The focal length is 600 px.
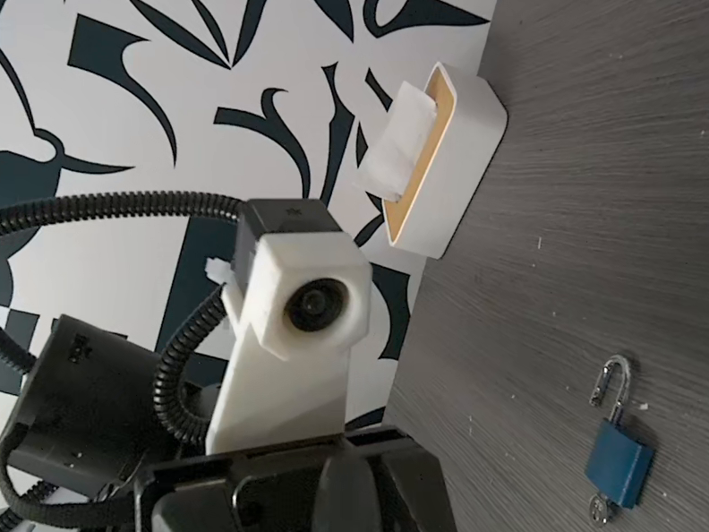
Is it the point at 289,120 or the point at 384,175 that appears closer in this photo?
the point at 384,175

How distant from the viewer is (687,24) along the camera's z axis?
1.295 ft

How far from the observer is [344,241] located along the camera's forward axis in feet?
0.601

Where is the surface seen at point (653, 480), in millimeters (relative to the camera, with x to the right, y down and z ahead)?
(164, 110, 332)

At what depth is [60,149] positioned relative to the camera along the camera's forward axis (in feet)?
2.284

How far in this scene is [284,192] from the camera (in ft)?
2.503

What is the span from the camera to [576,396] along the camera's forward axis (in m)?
0.411

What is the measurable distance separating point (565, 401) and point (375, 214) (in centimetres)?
42.1

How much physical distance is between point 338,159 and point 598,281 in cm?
42.7

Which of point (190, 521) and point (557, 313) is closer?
point (190, 521)

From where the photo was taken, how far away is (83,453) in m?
0.243

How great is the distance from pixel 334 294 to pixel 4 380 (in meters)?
0.677

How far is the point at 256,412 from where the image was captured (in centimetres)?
20.1

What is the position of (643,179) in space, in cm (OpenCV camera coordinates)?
(19.1, -5.3, 40.0)

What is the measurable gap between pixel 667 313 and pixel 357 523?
31.7 centimetres

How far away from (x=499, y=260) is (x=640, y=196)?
0.177 m

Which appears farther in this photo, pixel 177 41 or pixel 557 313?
pixel 177 41

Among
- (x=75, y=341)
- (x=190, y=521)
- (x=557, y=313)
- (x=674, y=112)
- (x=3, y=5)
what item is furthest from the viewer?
(x=3, y=5)

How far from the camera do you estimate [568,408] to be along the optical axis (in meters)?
0.415

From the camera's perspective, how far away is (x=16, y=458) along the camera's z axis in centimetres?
23.9

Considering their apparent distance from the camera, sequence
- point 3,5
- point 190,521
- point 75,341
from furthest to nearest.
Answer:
point 3,5 → point 75,341 → point 190,521

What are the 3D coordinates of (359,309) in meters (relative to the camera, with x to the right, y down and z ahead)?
(0.001, 0.013, 0.184)

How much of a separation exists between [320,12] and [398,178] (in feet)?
0.745
